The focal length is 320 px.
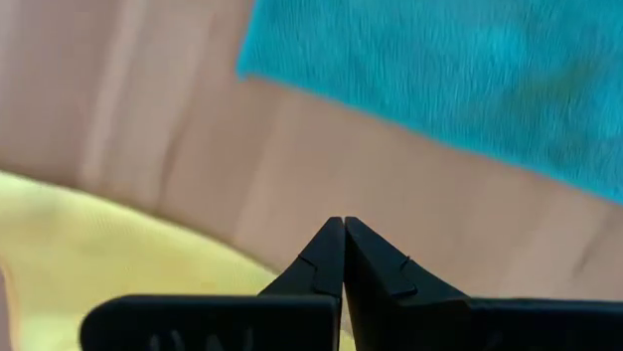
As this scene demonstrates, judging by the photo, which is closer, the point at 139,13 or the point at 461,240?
the point at 139,13

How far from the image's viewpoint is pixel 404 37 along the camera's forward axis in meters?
0.182

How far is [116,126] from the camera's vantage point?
179 mm

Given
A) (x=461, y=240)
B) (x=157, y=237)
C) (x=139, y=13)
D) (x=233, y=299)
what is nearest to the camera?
(x=233, y=299)

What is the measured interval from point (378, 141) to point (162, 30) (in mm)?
134

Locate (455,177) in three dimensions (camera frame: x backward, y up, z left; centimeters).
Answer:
(-20.3, -0.1, -9.2)

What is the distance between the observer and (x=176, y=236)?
19.3 centimetres

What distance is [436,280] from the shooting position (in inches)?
2.51

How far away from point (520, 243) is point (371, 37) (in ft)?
0.559

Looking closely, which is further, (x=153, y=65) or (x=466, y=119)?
(x=466, y=119)

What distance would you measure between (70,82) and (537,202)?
29.2cm

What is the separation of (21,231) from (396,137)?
21.5 centimetres

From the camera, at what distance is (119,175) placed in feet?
0.607

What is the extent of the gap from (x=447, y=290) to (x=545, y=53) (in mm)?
199

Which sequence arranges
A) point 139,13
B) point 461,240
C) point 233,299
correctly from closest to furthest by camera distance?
point 233,299 < point 139,13 < point 461,240

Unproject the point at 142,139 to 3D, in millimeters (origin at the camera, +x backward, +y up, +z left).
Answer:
(-182, 20, 95)

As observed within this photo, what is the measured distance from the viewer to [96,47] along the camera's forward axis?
0.170 metres

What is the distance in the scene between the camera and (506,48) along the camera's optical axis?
7.41 inches

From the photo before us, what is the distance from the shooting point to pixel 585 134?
0.204 m

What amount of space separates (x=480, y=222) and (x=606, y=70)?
0.121 m

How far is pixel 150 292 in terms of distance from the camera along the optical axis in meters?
0.193

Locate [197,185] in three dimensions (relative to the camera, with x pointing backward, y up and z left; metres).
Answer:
(-0.190, -0.006, 0.067)
